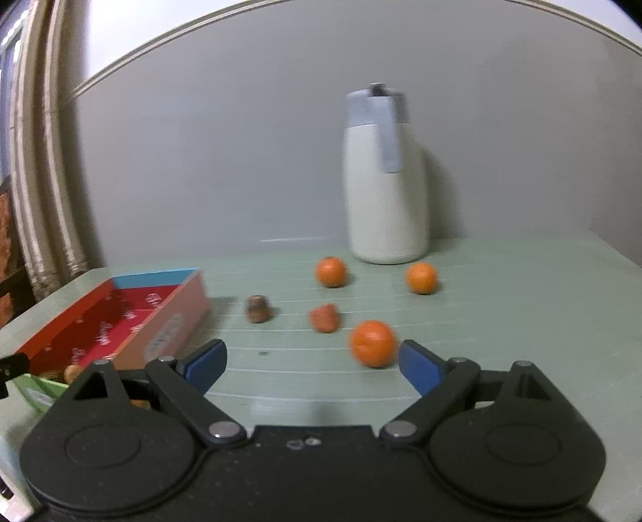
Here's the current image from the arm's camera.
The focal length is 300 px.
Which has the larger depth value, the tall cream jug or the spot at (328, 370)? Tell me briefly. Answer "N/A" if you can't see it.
The tall cream jug, by depth.
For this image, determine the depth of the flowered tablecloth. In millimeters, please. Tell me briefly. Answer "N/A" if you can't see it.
N/A
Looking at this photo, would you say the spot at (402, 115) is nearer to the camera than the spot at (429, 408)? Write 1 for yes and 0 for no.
0
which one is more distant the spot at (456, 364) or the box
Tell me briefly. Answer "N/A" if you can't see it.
Farther: the box
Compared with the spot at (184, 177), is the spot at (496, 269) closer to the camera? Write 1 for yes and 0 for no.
1
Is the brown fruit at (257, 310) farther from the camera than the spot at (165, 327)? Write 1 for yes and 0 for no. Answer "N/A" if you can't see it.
1
